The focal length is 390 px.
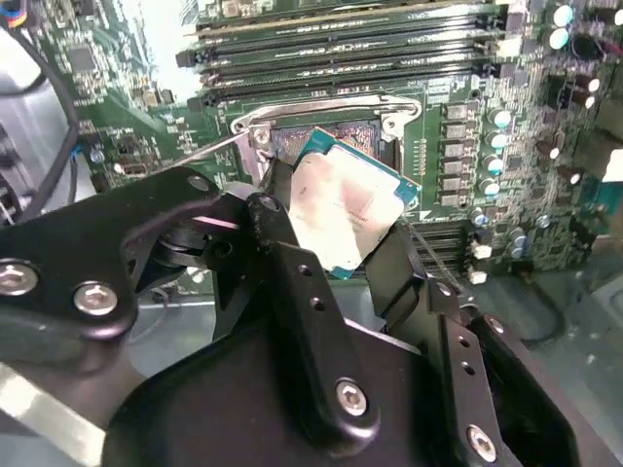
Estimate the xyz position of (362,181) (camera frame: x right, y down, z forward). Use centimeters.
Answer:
(1.9, -1.8, 14.1)

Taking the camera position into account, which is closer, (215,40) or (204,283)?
(215,40)

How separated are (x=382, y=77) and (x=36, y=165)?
0.724ft

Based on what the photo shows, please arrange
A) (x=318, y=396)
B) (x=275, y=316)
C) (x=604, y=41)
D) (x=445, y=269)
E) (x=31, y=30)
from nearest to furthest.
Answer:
1. (x=318, y=396)
2. (x=275, y=316)
3. (x=604, y=41)
4. (x=31, y=30)
5. (x=445, y=269)

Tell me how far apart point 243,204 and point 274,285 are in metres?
0.042

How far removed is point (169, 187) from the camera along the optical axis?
10.0 centimetres

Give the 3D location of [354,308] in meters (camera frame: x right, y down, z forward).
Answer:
(0.030, 0.052, 0.256)

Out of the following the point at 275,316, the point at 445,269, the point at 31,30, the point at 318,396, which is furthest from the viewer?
the point at 445,269

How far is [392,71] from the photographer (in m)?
0.193

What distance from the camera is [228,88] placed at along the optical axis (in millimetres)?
200

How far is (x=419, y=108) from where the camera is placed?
0.666 ft

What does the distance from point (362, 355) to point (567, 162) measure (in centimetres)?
20.0

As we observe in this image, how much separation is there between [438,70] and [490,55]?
0.078 ft

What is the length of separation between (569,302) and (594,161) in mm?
85

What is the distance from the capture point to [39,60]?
0.191 metres

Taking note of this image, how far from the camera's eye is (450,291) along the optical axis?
0.412 ft

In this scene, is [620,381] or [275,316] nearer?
[275,316]

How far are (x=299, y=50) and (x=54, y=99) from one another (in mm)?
148

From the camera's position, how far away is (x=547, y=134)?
0.209m

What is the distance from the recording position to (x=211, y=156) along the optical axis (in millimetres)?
223

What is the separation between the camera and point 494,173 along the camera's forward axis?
22.2 cm

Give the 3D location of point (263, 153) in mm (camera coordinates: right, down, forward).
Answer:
(-26, -43, 217)

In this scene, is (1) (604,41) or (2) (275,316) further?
(1) (604,41)
